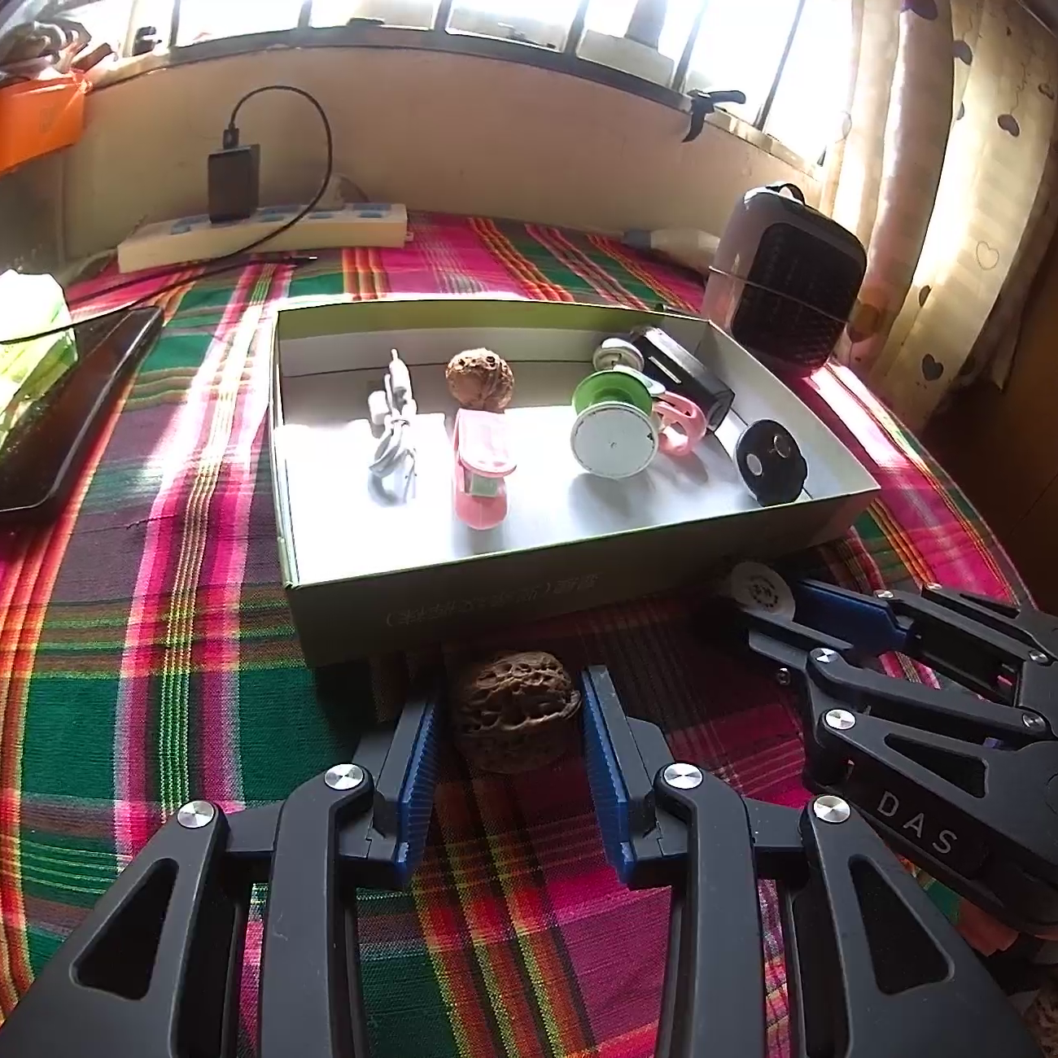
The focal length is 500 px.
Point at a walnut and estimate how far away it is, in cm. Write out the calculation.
Position in the image: (480, 378)
Opposite edges: (445, 374), (513, 384)
Span in the image = sqrt((513 - 445)^2 + (384 - 374)^2) = 69 px
True span: about 2.8 cm
Distance = focal length * true span / span in the image = 500 * 2.8 / 69 = 20.3 cm
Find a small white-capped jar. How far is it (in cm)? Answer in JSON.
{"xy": [759, 590], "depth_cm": 15.0}
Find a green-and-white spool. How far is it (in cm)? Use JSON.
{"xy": [613, 423], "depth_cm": 17.9}
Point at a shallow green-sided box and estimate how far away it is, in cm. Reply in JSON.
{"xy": [478, 606], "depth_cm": 13.1}
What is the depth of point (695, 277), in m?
0.473
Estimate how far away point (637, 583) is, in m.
0.153
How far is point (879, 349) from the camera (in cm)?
42.5
